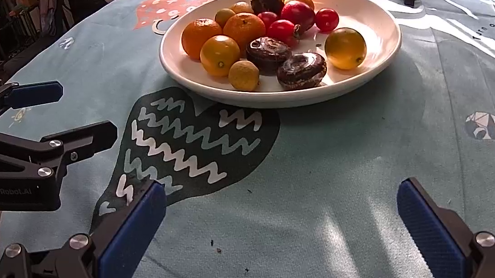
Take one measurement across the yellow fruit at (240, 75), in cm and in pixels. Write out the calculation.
Real size ~ 2.7 cm
Edges: (228, 75), (259, 75)
Size in the image = 259 - 228 = 31 px
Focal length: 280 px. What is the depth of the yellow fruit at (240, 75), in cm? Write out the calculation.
Distance = focal length * real size / size in the image = 280 * 2.7 / 31 = 24.4 cm
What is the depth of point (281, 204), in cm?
16.7
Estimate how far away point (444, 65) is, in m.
0.255
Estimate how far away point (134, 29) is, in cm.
38.6
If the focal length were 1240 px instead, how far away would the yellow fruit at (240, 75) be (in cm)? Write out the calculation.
Distance = focal length * real size / size in the image = 1240 * 2.7 / 31 = 108.0 cm
